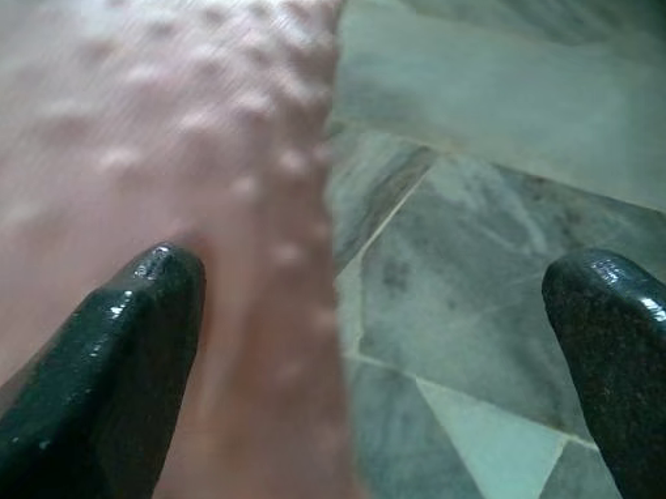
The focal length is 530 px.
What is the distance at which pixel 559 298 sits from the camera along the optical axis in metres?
0.10

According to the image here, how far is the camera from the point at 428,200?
2.136 feet

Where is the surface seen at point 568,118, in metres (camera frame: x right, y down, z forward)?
(0.345, -0.192, 0.769)

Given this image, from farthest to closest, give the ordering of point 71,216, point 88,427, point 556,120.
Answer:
point 556,120 > point 71,216 > point 88,427

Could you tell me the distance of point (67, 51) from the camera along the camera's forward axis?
141mm

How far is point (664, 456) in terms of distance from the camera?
0.07 meters

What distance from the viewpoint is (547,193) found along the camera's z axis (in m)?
0.67

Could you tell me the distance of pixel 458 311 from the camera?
0.55m

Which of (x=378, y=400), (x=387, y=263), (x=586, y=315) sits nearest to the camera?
(x=586, y=315)

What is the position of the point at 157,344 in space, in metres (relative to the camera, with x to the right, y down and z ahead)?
(-0.025, 0.014, 0.077)

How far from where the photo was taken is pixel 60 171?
119 millimetres

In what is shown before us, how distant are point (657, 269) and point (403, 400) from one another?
342mm

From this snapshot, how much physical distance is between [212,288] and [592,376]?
0.07 meters

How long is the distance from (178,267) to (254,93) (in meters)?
0.07

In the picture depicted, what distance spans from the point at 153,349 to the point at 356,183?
1.972 feet

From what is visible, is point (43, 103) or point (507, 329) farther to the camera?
point (507, 329)

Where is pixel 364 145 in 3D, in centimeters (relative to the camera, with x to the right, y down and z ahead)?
(4.3, -13.9, 71.4)

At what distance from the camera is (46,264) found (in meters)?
0.11

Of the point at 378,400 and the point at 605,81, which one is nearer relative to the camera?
the point at 378,400

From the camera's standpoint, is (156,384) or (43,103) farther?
(43,103)

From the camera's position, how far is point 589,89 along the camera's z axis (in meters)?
0.80

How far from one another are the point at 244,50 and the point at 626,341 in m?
0.13

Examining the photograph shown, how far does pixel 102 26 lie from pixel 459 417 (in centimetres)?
43.9
